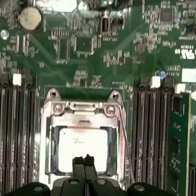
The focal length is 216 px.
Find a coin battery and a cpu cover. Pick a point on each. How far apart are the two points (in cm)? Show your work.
Coin battery: pixel (30, 18), depth ≈ 19.0 cm
Cpu cover: pixel (81, 111), depth ≈ 18.8 cm
Difference in the image plane ≈ 9.3 cm
Depth difference = 19.0 − 18.8 = 0.2 cm
Total distance = √(difference in the image plane² + depth difference²) = √(9.3² + 0.2²) = 9.3 cm
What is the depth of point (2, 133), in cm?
19.2
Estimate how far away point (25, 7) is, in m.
0.190
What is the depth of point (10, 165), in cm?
19.2
